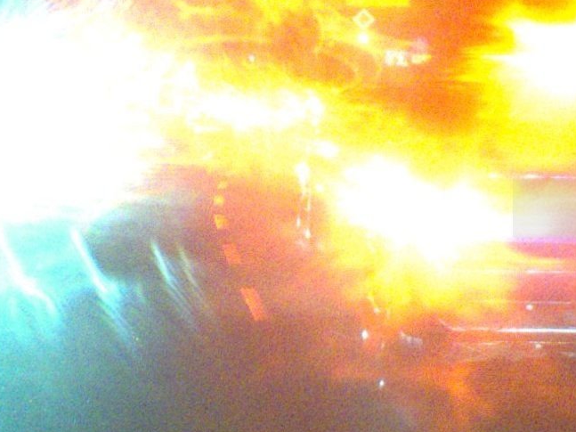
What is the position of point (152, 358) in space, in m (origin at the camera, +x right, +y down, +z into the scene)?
(-0.74, 0.78, 16.81)

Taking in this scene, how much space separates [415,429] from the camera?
42.7 ft

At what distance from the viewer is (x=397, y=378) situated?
42.0 feet

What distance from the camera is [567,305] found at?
42.1ft

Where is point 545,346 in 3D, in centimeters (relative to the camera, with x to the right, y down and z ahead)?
(108, 54, 1285)

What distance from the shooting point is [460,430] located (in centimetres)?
1300

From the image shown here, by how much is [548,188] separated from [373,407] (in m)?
1.19

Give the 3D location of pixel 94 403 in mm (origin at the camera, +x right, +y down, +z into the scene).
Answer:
(-941, 908, 14891)

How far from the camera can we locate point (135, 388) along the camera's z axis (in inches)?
597

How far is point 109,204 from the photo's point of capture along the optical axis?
47.5 m

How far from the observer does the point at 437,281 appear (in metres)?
12.9

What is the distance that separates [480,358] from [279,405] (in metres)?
2.04

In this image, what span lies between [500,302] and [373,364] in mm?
594

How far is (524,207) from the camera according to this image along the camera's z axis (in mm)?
12863

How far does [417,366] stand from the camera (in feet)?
42.1

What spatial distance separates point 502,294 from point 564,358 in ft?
1.23

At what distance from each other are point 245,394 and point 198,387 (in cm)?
34
